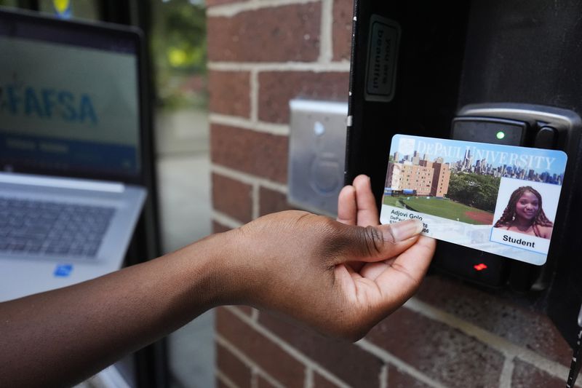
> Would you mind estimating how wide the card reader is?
Around 7.0cm.
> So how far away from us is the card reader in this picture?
Around 28.7cm.
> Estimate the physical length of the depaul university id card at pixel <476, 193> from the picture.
Around 8.7cm.
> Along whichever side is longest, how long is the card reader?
Around 9.9cm.
